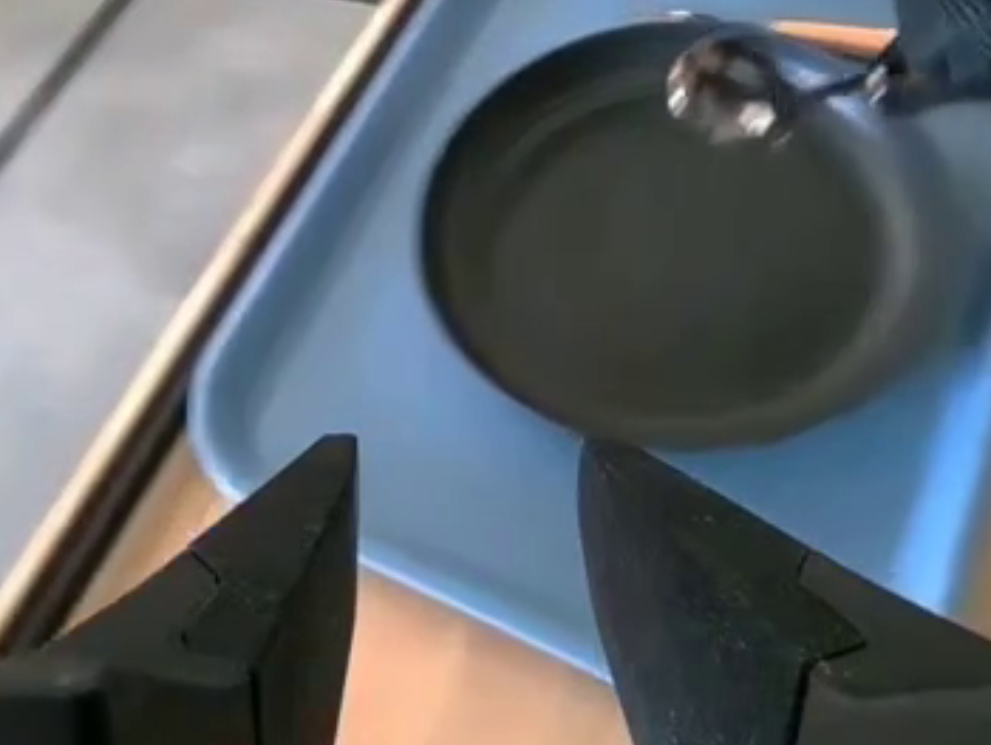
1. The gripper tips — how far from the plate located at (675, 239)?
0.393 metres.
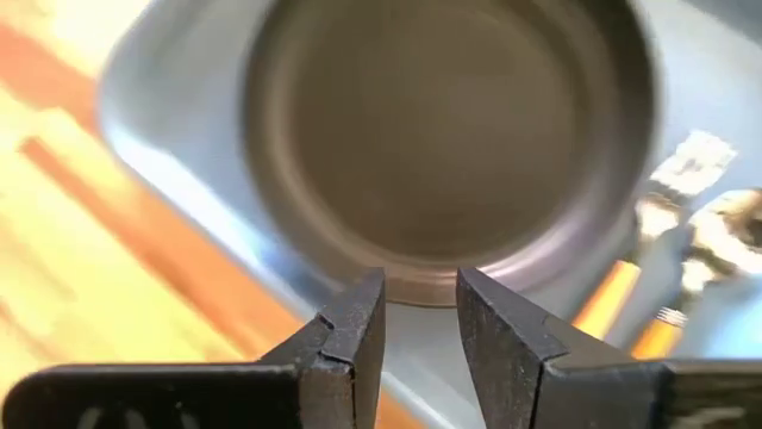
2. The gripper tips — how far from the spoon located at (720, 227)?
0.231 metres.
